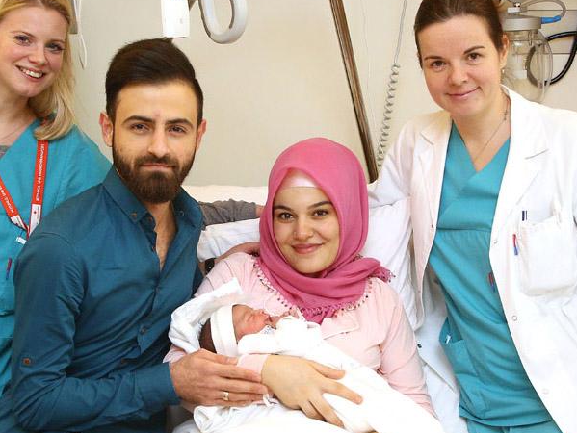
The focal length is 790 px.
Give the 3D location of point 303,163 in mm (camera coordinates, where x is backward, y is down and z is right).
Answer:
(-1921, -130, 37)

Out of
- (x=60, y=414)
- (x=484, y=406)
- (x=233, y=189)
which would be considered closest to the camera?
(x=60, y=414)

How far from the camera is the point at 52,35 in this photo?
2.00 metres

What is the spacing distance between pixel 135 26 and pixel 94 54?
0.18 m

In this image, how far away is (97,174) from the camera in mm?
2086

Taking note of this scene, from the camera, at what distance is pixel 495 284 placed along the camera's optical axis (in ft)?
6.07

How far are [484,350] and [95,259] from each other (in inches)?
36.4

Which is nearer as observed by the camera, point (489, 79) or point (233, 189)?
point (489, 79)

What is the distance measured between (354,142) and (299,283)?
3.73ft

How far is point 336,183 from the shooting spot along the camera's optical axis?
1929 millimetres

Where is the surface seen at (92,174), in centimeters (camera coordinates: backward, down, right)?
(-207, -11, -52)

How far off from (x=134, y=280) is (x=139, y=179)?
22cm

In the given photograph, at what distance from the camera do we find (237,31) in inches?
78.0

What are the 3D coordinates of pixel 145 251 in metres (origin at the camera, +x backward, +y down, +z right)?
(-1.74, 0.08, -0.31)

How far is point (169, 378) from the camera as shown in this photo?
1.67 m

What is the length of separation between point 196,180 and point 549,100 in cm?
133

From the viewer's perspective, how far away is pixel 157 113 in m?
1.69

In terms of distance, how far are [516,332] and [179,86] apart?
93 cm

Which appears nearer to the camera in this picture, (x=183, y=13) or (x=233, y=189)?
(x=183, y=13)

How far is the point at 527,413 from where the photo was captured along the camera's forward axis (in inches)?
71.6

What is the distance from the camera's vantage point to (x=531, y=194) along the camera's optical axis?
1.86m

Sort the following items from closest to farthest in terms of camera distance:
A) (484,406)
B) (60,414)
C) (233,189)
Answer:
(60,414), (484,406), (233,189)

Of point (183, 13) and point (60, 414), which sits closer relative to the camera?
point (60, 414)
